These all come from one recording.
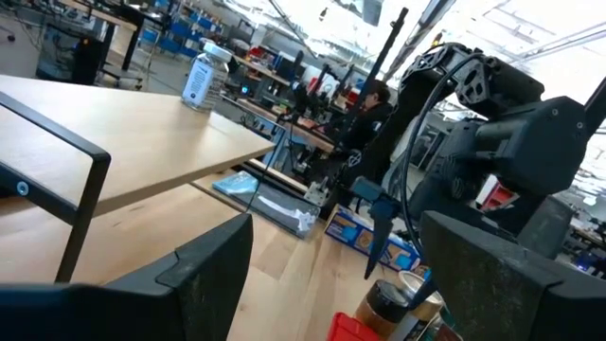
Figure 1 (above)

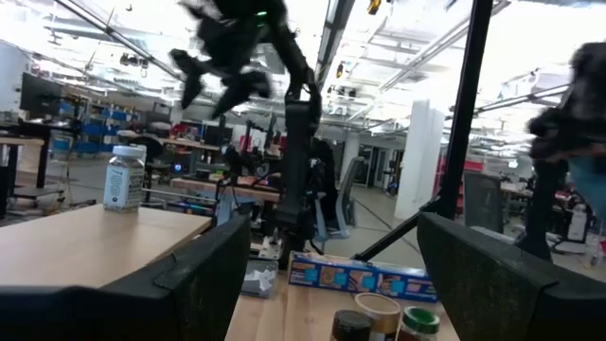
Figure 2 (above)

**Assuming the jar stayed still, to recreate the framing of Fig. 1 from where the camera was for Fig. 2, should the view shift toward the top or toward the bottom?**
toward the bottom

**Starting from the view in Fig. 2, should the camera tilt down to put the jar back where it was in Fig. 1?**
yes

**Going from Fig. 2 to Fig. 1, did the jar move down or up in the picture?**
up

